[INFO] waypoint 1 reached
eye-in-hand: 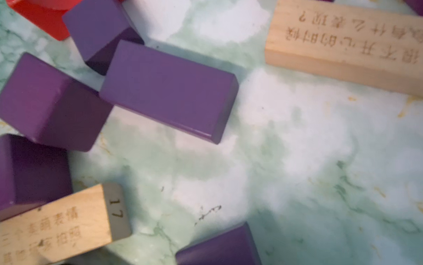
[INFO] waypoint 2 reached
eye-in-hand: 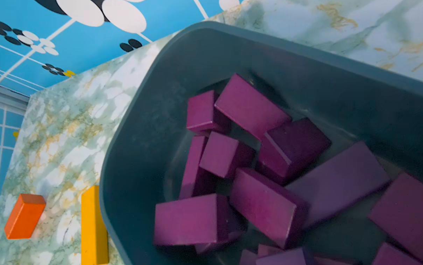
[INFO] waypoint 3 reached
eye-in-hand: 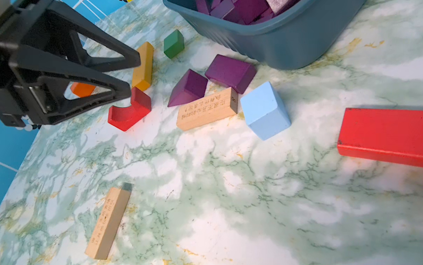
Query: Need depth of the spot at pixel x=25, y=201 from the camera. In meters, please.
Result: 0.473 m
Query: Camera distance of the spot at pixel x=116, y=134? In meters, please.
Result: 0.369 m
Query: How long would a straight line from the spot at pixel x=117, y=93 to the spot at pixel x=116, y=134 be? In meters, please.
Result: 0.152 m
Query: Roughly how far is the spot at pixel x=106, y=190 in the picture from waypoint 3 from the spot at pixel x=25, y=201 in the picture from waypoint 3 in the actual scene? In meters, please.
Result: 0.270 m
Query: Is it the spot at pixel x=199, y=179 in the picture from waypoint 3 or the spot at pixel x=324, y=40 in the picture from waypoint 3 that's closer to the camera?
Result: the spot at pixel x=324, y=40 in the picture from waypoint 3
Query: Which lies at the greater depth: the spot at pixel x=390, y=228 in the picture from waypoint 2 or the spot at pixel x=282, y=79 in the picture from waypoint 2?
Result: the spot at pixel x=282, y=79 in the picture from waypoint 2
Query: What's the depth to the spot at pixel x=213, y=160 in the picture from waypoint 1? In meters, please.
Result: 0.115 m
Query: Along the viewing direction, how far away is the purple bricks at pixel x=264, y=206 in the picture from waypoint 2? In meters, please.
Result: 0.148 m
